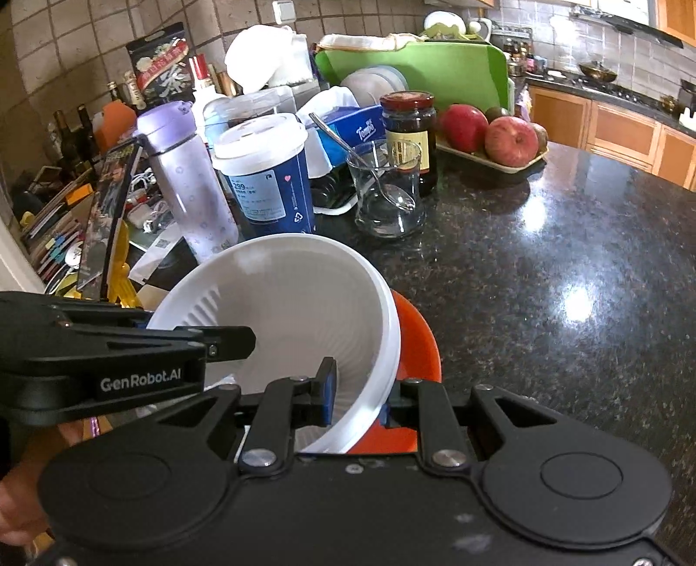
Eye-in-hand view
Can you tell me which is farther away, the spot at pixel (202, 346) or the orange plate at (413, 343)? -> The orange plate at (413, 343).
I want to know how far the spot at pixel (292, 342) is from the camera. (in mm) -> 174 mm.
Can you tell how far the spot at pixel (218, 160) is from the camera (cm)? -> 25.8 cm.
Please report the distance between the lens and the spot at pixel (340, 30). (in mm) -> 1014 mm.
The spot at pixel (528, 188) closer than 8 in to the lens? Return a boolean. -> False
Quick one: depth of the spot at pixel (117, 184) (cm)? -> 24.5 cm.
